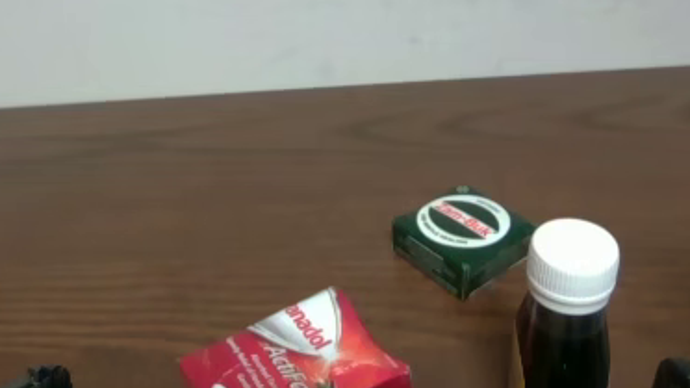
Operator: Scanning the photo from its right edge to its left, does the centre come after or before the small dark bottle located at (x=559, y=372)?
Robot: after
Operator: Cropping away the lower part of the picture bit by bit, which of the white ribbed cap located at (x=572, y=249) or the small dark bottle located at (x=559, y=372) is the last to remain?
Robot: the white ribbed cap
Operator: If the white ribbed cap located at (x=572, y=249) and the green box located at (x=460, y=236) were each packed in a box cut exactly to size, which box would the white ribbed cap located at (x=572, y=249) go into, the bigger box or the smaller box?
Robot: the smaller box
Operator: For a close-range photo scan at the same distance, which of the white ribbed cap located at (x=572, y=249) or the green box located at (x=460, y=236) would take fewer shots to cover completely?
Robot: the white ribbed cap
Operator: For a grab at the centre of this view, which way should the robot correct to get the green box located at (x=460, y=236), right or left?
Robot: right
